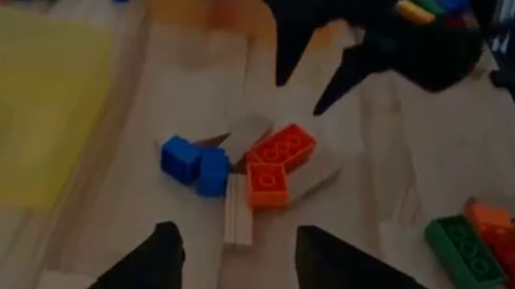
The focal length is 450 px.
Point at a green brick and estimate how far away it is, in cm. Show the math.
Pixel: (461, 250)
Edge pixels: (443, 267), (482, 242)
Apparent span = sqrt((482 - 443)^2 + (267 - 242)^2) = 46 px
Real span: about 3.9 cm
Distance = focal length * real span / apparent span = 450 * 3.9 / 46 = 38.2 cm
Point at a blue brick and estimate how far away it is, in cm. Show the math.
Pixel: (181, 153)
Edge pixels: (163, 148), (198, 170)
Apparent span = sqrt((198 - 163)^2 + (170 - 148)^2) = 41 px
Real span: about 3.7 cm
Distance = focal length * real span / apparent span = 450 * 3.7 / 41 = 40.6 cm
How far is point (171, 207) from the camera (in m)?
0.396
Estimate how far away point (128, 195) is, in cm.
39.9
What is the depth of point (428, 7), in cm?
61.3
